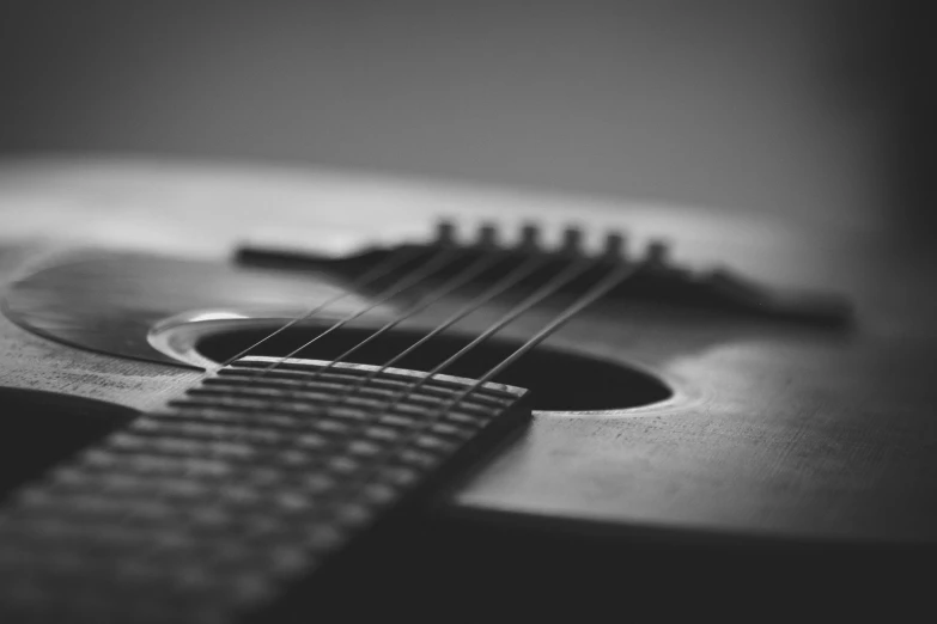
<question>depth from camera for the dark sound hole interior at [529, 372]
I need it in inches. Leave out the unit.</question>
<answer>14.6</answer>
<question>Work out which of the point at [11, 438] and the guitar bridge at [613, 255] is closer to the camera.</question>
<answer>point at [11, 438]</answer>
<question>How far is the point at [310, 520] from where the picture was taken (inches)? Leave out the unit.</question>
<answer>10.1</answer>
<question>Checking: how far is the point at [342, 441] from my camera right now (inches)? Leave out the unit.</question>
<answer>10.9</answer>
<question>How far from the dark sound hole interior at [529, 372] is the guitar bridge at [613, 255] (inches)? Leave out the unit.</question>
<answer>3.3</answer>
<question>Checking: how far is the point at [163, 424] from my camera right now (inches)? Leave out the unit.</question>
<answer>11.0</answer>
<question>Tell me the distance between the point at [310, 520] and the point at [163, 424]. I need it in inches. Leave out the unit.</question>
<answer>1.5</answer>
